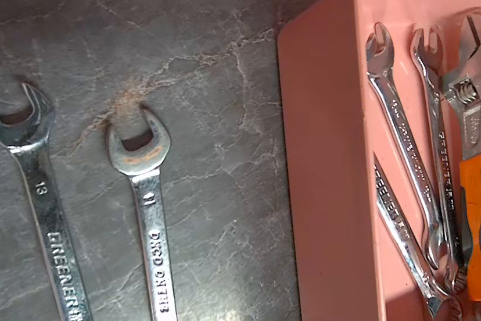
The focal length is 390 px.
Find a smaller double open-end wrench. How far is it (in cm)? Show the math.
Pixel: (378, 47)
Edge pixels: (372, 33), (439, 268)
Size in pixels = sqrt((439 - 372)^2 + (268 - 33)^2) = 244 px
Physical size: about 16.3 cm
Distance = focal length * physical size / size in pixels = 390 * 16.3 / 244 = 26.1 cm
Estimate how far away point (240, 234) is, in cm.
22.2
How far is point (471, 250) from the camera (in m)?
0.275
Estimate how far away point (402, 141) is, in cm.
26.7
